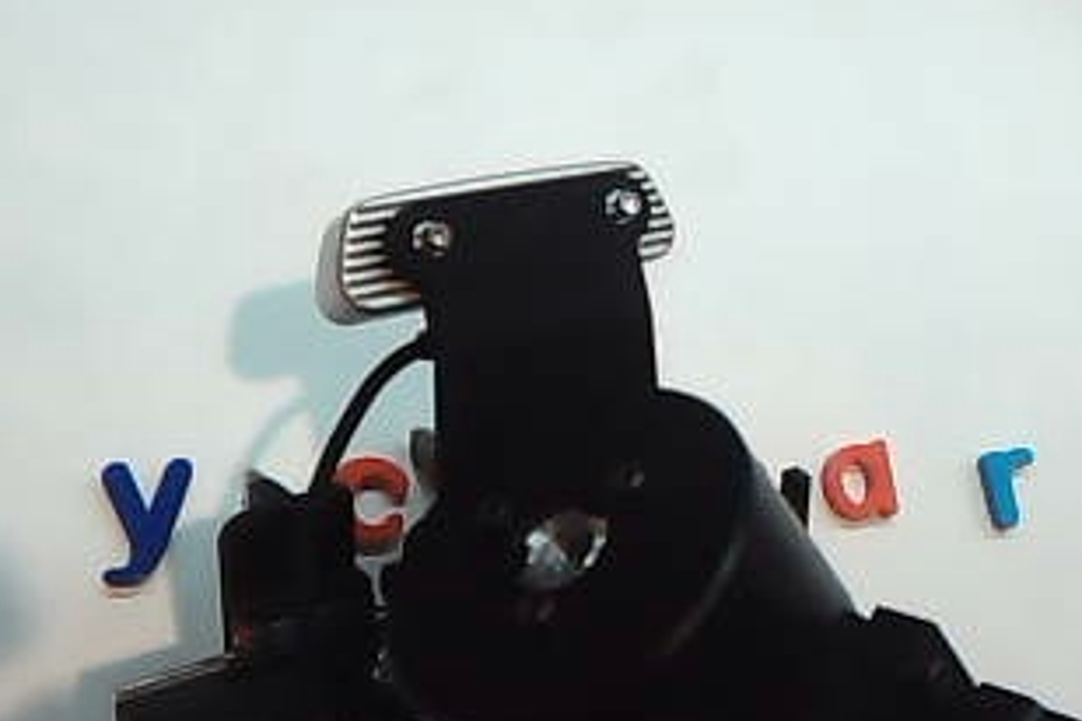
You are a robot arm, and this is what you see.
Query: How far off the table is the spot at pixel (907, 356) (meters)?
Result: 0.00
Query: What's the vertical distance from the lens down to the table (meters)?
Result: 0.43
